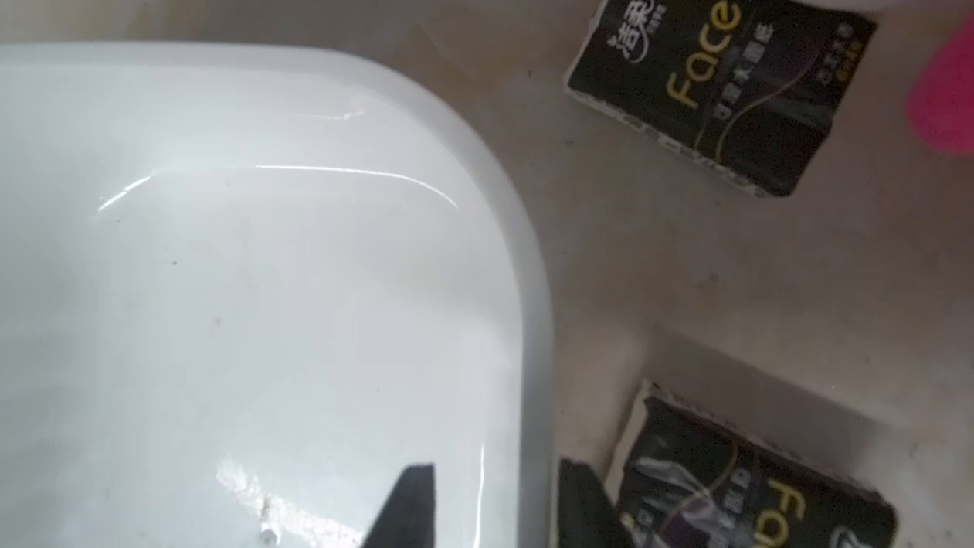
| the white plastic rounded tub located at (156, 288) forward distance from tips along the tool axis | 2.7in |
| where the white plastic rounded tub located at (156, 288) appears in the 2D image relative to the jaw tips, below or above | above |
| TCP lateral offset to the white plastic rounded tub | 3.9in to the left |
